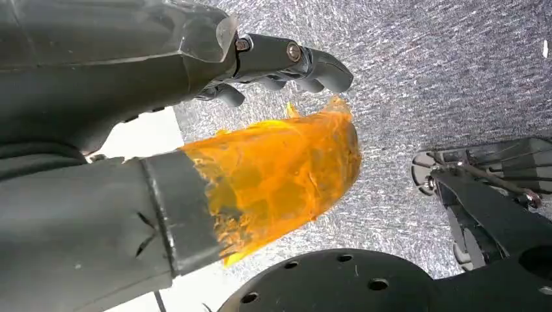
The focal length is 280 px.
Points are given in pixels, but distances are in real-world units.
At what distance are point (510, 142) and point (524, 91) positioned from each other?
0.07 metres

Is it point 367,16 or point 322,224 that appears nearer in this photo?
point 367,16

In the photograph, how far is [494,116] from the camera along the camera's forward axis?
1.294 ft

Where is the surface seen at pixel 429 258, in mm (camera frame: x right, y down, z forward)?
(287, 187, 519)

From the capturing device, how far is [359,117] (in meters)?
0.54

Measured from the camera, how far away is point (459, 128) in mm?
428

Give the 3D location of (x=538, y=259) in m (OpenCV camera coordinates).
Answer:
(0.151, 0.058, 0.160)

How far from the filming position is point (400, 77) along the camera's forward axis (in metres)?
0.47

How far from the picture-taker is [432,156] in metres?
0.45

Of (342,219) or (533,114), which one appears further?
(342,219)

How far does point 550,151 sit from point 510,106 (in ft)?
0.24

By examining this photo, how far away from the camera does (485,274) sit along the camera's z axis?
15.3 cm

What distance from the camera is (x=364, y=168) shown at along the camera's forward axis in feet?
1.83

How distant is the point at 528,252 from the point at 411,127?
1.119 feet

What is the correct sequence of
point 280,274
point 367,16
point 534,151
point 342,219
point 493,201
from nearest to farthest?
point 280,274, point 493,201, point 534,151, point 367,16, point 342,219

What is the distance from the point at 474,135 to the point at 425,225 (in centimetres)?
18.1

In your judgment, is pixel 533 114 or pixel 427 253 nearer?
pixel 533 114

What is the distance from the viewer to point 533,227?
0.20m

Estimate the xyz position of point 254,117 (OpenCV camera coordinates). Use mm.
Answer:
(-53, -104, 723)

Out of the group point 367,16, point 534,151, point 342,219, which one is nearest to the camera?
point 534,151

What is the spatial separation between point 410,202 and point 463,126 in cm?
16.1

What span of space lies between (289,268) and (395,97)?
43.0 centimetres

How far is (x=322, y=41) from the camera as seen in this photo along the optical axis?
556mm
